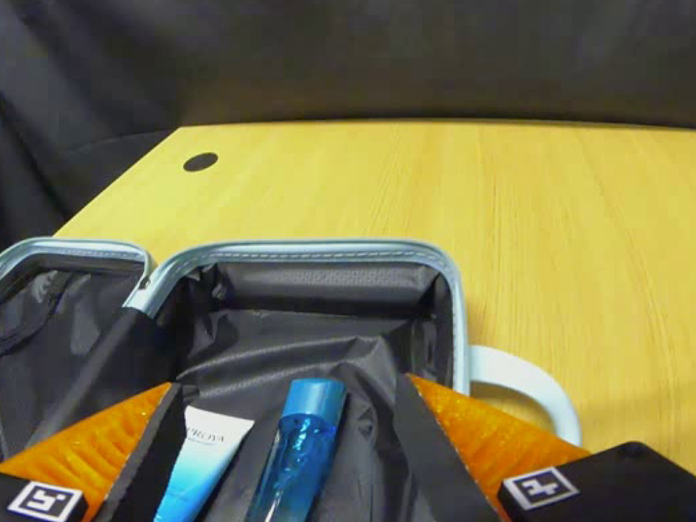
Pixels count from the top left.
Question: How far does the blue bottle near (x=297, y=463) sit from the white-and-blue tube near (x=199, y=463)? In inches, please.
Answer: 2.6

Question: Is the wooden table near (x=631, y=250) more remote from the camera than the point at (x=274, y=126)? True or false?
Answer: false

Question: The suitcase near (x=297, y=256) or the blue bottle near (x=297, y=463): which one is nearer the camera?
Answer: blue bottle

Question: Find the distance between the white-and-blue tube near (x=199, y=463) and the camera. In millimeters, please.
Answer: 246

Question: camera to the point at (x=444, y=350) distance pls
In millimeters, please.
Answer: 267

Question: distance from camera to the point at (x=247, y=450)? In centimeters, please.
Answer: 26.3

